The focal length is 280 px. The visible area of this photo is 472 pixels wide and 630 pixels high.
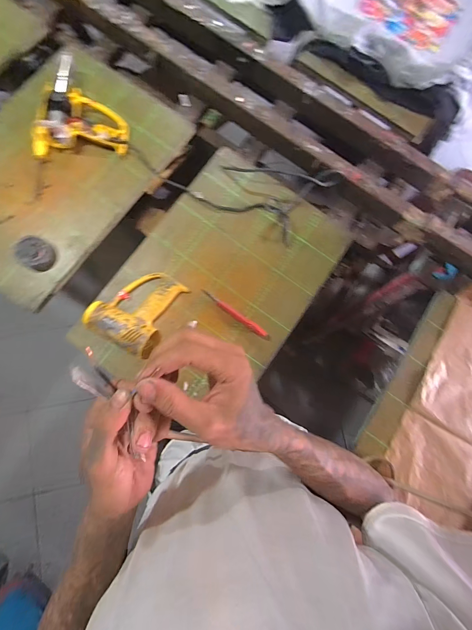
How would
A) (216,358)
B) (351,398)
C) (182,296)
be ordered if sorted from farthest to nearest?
1. (351,398)
2. (182,296)
3. (216,358)

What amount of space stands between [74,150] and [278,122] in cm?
50.8

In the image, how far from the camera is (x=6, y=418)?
1.522 meters

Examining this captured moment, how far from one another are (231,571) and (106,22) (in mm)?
1124

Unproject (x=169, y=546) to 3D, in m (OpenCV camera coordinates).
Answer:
(-0.063, 0.217, 0.260)

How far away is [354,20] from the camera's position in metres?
0.708

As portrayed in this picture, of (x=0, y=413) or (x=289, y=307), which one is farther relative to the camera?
(x=0, y=413)

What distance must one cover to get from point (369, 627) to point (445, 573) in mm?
99

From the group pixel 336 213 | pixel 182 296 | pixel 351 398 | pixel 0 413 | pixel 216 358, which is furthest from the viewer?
pixel 0 413

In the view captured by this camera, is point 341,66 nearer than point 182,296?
No

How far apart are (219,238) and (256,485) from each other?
51.1 centimetres

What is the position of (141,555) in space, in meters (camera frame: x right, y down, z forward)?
(-0.090, 0.228, 0.263)

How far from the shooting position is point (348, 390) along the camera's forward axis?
4.437 feet

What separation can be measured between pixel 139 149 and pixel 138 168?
50mm

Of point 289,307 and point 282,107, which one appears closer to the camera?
point 289,307

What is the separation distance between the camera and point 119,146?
669mm

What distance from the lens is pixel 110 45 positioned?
0.758 meters

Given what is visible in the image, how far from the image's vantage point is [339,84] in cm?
79.5

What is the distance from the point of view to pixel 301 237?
673mm

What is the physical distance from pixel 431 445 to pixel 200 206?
76.0 centimetres

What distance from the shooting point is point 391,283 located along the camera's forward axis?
85.1cm

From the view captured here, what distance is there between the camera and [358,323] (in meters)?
1.316

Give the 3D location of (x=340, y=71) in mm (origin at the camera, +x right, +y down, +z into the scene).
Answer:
(294, -683, 777)
